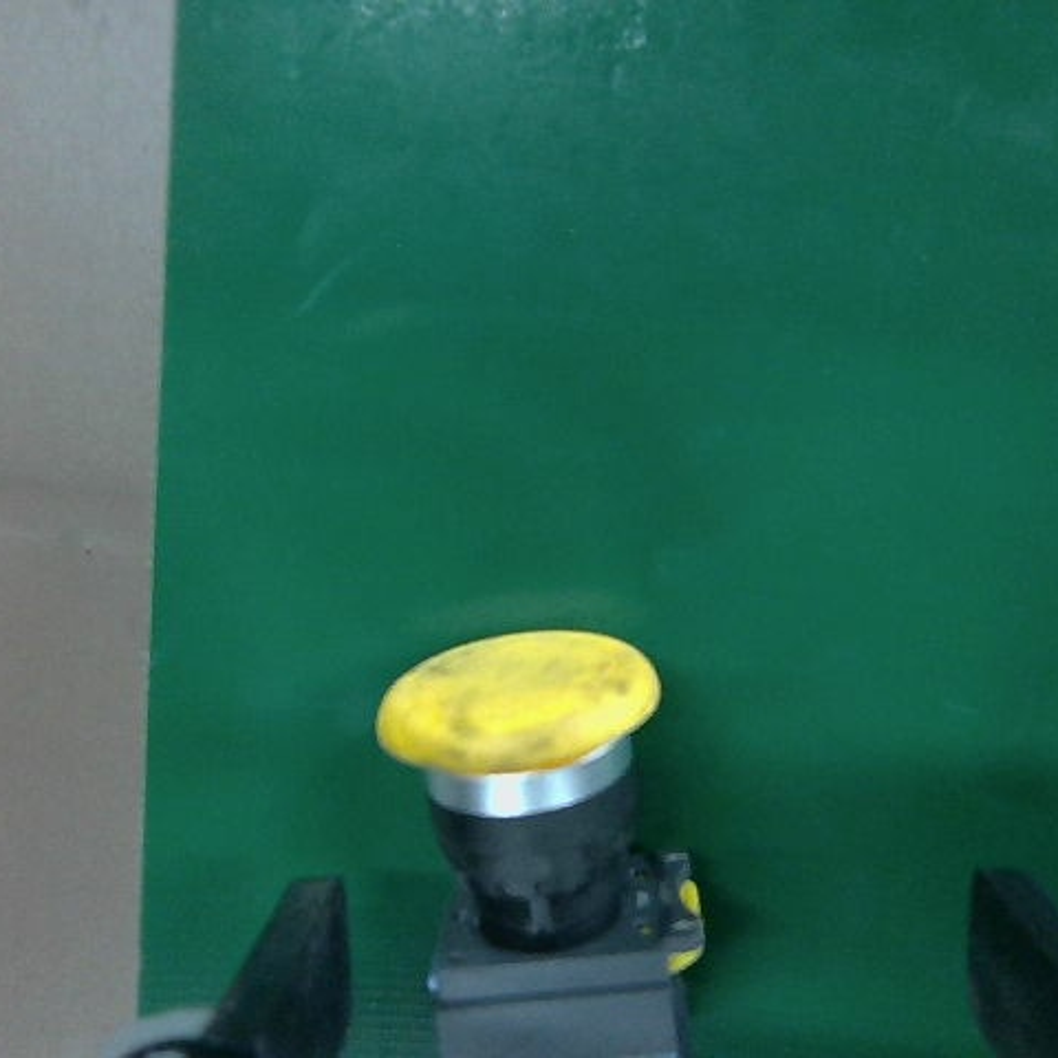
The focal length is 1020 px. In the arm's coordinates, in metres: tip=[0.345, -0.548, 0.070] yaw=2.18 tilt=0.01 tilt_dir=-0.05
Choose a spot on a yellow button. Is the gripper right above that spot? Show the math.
Yellow button: at (521, 702)
Where the gripper would land: (655, 905)
Gap right in the picture ≈ -0.019 m
Gap up in the picture ≈ 0.036 m
Picture right, in the arm's axes = (cos(yaw), sin(yaw)) = (cos(2.18), sin(2.18)) = (-0.572, 0.820)
Picture up, in the arm's axes = (-sin(yaw), cos(yaw)) = (-0.820, -0.572)
Move = gap right × picture right + gap up × picture up = -0.019 × (-0.572, 0.820) + 0.036 × (-0.820, -0.572) = (-0.019, -0.036) m
Target = tip + move = (0.345, -0.548) + (-0.019, -0.036) = (0.326, -0.584) m
Length of the move = √((-0.019)² + (-0.036)²) = 0.041 m
Lined up (within 0.02 m)? 0.041 ≥ 0.02, so no
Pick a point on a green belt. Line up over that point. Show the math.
Green belt: at (750, 331)
Where the gripper would land: (655, 905)
Gap right in the picture ≈ 0.015 m
Gap up in the picture ≈ 0.087 m
Picture right, in the arm's axes = (cos(yaw), sin(yaw)) = (cos(2.18), sin(2.18)) = (-0.572, 0.820)
Picture up, in the arm's axes = (-sin(yaw), cos(yaw)) = (-0.820, -0.572)
Move = gap right × picture right + gap up × picture up = 0.015 × (-0.572, 0.820) + 0.087 × (-0.820, -0.572) = (-0.080, -0.037) m
Target = tip + move = (0.345, -0.548) + (-0.080, -0.037) = (0.265, -0.585) m
Length of the move = √((-0.080)² + (-0.037)²) = 0.088 m
Lined up already (within 0.02 m)? 0.088 ≥ 0.02, so no
